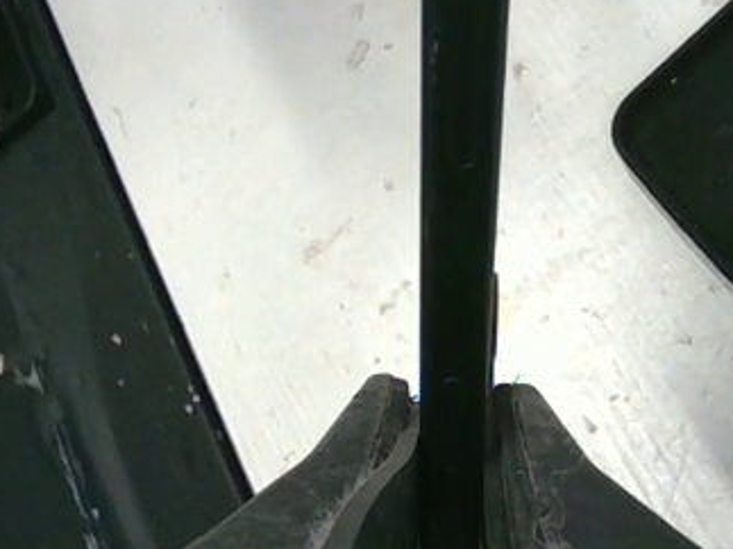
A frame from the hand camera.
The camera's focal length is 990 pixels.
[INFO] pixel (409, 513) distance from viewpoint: 11.1 cm
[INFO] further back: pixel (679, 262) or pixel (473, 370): Pixel (679, 262)
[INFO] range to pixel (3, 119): 43.3 cm
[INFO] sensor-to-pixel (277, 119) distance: 36.5 cm
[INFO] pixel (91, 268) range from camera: 39.6 cm
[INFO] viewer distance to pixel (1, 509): 39.3 cm
